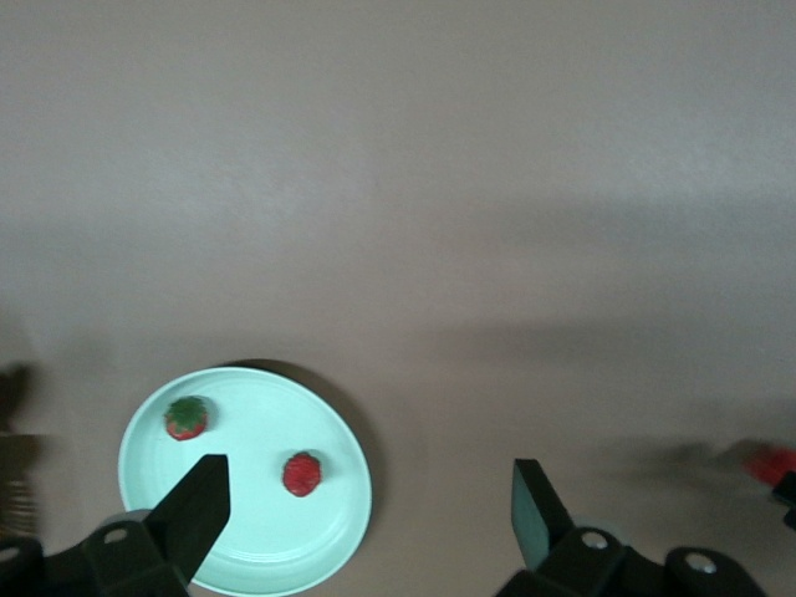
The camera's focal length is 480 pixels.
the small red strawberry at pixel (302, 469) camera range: 14in
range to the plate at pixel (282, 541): 16in
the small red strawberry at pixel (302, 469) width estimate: 1in
